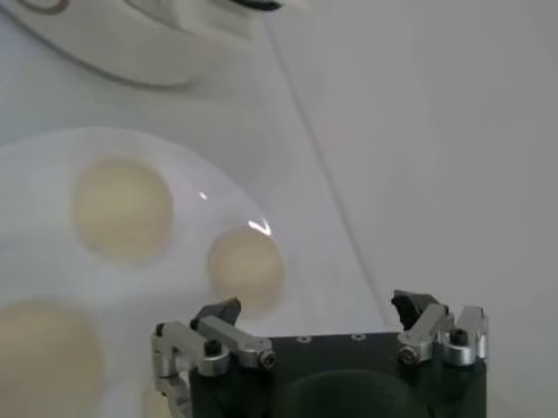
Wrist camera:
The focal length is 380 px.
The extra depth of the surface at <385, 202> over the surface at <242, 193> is 0.127 metres.
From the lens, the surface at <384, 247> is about 0.580 metres away.
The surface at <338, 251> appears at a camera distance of 0.586 metres.
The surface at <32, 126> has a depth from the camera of 0.313 metres.
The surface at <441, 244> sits 0.523 metres from the camera.
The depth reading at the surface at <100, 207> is 0.317 metres.
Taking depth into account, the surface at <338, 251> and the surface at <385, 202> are 0.106 metres apart.
